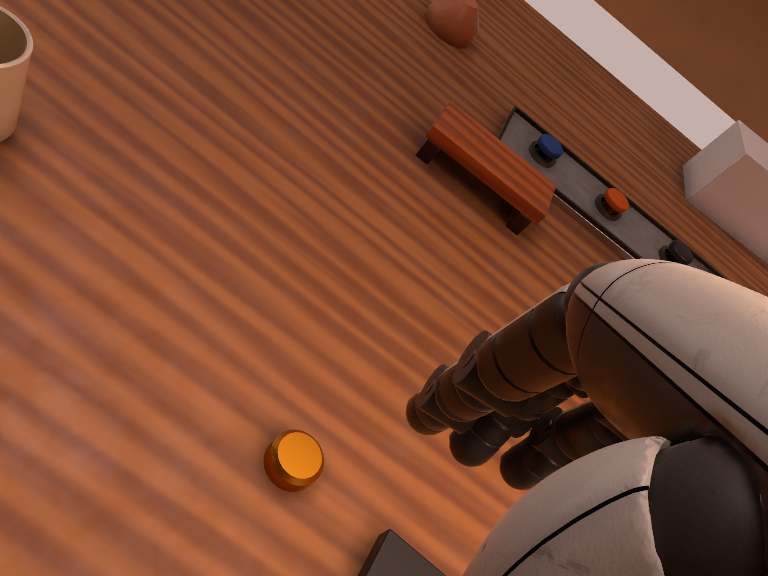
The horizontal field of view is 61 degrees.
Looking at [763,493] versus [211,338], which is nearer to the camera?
[763,493]

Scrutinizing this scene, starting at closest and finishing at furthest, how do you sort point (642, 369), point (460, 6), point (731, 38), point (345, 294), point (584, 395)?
point (642, 369), point (584, 395), point (345, 294), point (460, 6), point (731, 38)

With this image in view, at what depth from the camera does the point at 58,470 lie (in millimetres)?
414

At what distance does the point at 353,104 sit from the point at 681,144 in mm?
865

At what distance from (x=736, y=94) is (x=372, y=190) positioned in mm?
4485

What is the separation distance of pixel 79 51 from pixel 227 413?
0.388 meters

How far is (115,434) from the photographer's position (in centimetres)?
44.5

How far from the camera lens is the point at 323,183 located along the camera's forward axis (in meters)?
0.702

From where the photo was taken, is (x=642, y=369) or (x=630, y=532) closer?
(x=630, y=532)

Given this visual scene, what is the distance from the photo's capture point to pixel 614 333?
0.135 metres

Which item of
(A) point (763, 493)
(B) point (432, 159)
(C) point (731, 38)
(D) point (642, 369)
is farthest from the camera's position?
(C) point (731, 38)

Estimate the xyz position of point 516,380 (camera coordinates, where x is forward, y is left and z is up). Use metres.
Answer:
(0.202, -0.041, -0.029)

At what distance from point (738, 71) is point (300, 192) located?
14.851ft

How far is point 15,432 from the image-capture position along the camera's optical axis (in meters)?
0.413

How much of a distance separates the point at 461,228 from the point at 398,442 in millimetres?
316

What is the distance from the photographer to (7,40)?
0.503 m

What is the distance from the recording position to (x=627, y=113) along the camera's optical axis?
130.3cm

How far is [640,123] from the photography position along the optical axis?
51.57 inches

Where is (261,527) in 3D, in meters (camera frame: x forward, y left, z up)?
(0.461, 0.087, -0.170)

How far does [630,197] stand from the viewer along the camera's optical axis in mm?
1089

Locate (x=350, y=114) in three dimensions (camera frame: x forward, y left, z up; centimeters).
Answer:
(80.1, 4.1, 21.3)

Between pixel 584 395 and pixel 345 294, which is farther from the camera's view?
pixel 345 294

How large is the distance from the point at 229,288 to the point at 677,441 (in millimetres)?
489
